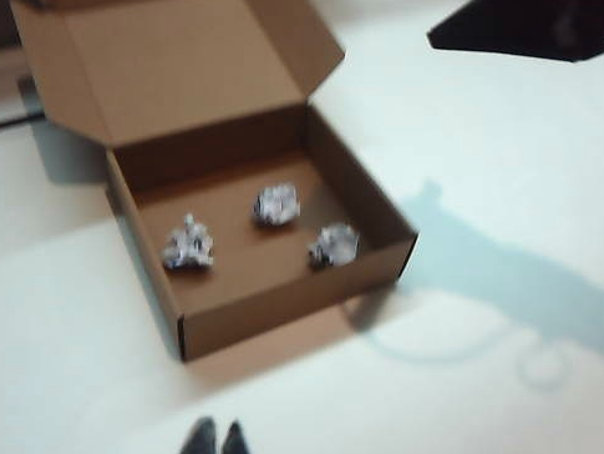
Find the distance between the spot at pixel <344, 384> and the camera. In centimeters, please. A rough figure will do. 44 centimeters
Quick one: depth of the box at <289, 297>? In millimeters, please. 436 millimeters
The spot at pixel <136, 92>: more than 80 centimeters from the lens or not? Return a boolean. false
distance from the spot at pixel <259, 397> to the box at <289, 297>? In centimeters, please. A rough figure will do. 8 centimeters
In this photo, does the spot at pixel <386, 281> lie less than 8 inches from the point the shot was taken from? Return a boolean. false
